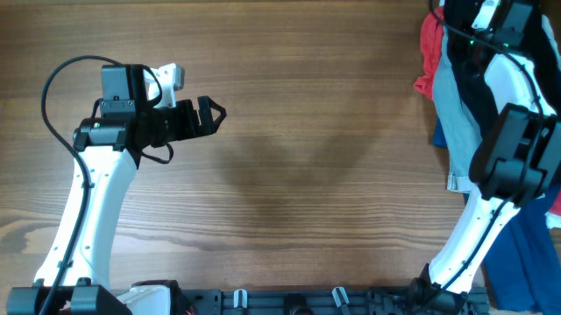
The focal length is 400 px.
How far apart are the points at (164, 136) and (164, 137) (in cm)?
0.2
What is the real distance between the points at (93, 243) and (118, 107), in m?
0.220
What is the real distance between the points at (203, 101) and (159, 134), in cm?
9.6
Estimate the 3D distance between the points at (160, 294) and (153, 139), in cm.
25.2
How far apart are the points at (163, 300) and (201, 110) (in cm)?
32.0
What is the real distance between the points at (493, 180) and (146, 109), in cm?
53.7
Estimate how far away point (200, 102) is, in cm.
68.4
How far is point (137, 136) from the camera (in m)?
0.533
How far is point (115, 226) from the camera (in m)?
0.486
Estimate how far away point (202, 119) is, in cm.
68.0
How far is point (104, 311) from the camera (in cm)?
40.2
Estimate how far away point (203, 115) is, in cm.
67.8
